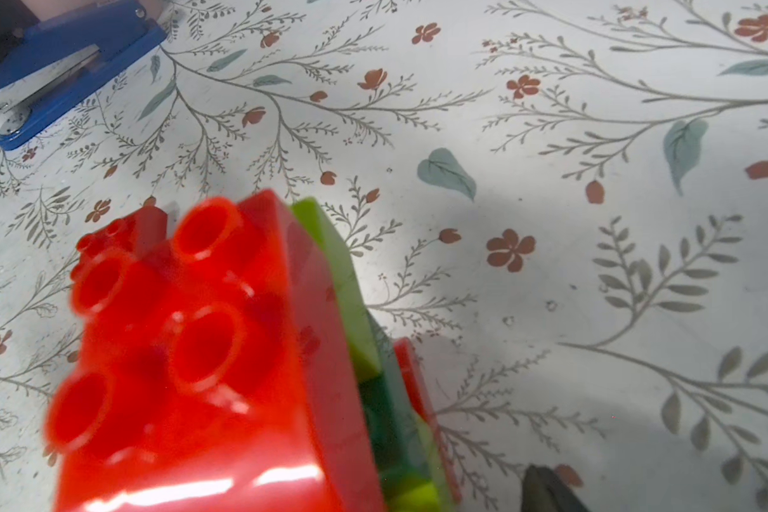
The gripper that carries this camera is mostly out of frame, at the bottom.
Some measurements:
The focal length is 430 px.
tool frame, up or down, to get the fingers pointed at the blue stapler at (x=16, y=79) Up
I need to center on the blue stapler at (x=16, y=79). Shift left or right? Left
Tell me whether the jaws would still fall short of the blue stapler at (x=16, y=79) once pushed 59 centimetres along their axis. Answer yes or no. No
